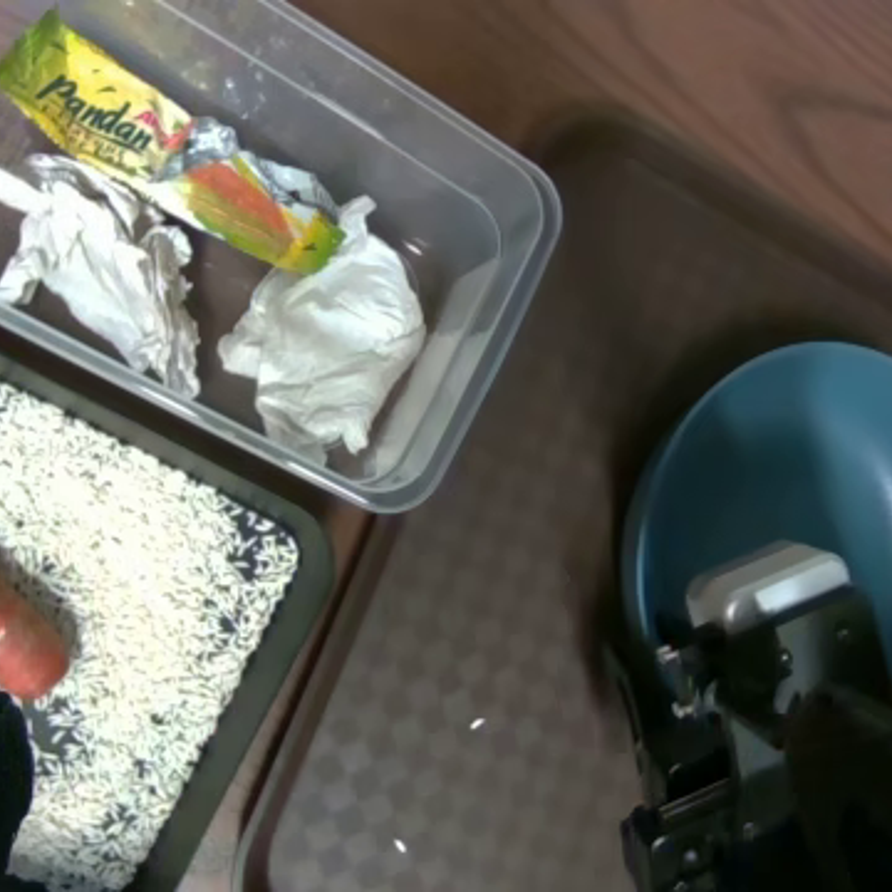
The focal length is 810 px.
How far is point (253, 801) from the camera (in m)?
0.336
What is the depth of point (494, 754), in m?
0.362
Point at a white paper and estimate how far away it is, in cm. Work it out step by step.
Position in the image: (112, 268)
Edges: (70, 307), (129, 190)
Size in the image = √((129 − 70)² + (307 − 190)²) = 131 px
Real size ≈ 5.2 cm
Distance from the camera = focal length × real size / size in the image = 810 × 5.2 / 131 = 32.2 cm
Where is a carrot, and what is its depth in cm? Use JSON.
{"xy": [8, 640], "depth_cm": 29.3}
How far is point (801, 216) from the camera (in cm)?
42.2
